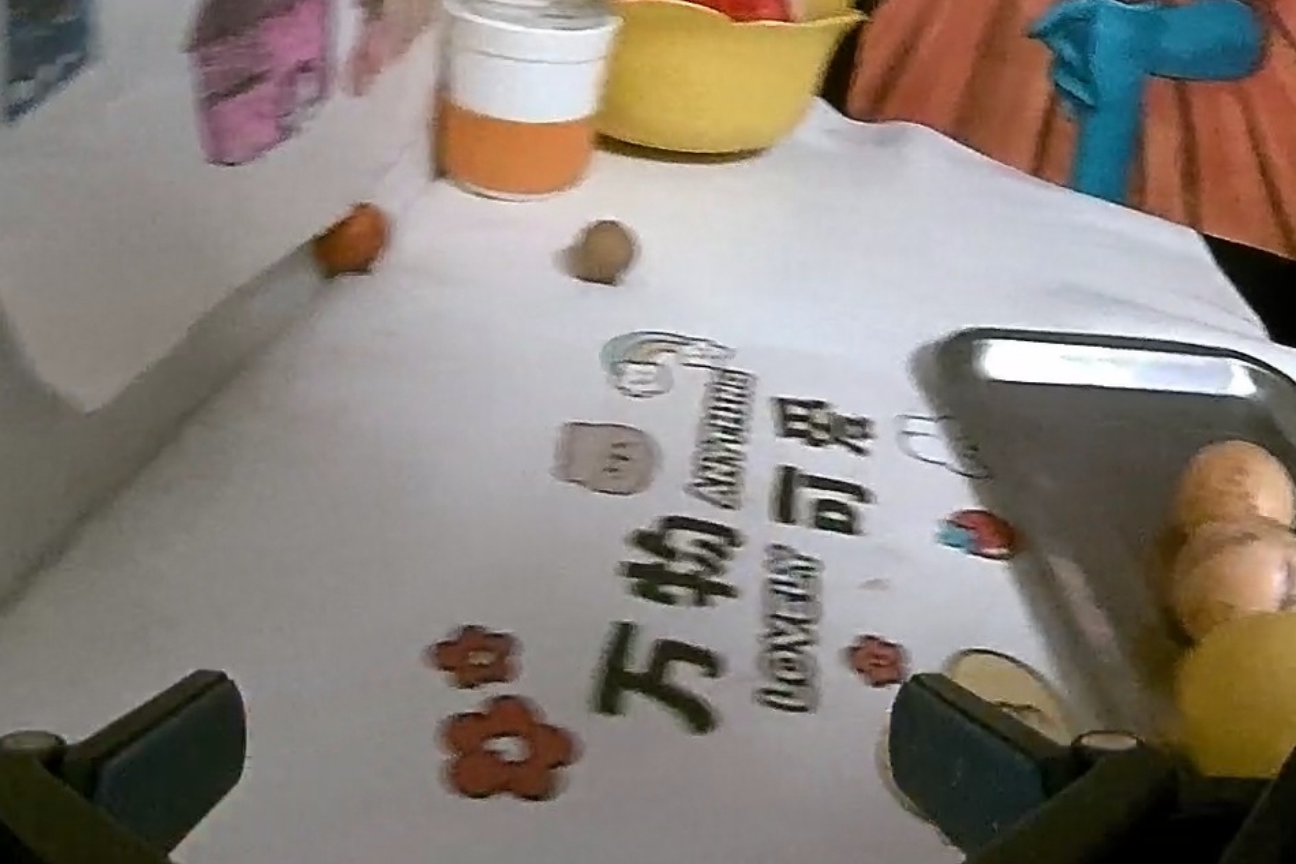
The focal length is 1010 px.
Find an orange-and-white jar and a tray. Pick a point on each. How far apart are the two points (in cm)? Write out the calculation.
Orange-and-white jar: at (524, 40), depth: about 44.2 cm
Tray: at (1085, 434), depth: about 36.9 cm
Gap in the image plane: about 29.1 cm
Depth gap = 44.2 - 36.9 = 7.3 cm
Straight-line distance = sqrt(gap in the image plane^2 + depth gap^2) = sqrt(29.1^2 + 7.3^2) = 30.0 cm
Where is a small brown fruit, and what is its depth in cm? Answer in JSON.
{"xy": [607, 243], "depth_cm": 42.3}
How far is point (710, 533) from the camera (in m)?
0.30
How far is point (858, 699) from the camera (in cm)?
24.9
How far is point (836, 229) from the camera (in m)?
0.52
